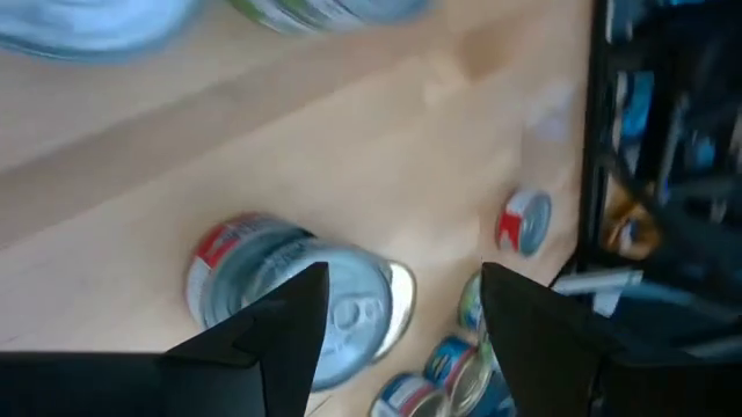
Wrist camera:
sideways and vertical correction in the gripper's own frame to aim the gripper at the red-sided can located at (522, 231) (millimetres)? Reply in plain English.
To line the gripper up with the red-sided can located at (522, 231) in its own frame, it should move 164 mm right and 117 mm down.
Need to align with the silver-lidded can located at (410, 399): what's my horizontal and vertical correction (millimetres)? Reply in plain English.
To center the silver-lidded can located at (410, 399) on the tool axis, the gripper moves 25 mm right and 241 mm down.
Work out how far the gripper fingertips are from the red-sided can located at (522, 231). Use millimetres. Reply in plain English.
From the end effector fingertips to the red-sided can located at (522, 231) it is 373 mm.
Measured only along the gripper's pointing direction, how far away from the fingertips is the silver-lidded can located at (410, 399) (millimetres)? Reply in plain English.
Along the tool axis, the silver-lidded can located at (410, 399) sits beyond the tool tip by 184 mm.
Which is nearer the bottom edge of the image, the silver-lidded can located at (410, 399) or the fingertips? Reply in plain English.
The silver-lidded can located at (410, 399) is nearer the bottom of the image than the fingertips.
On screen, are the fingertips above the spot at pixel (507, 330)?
Yes.
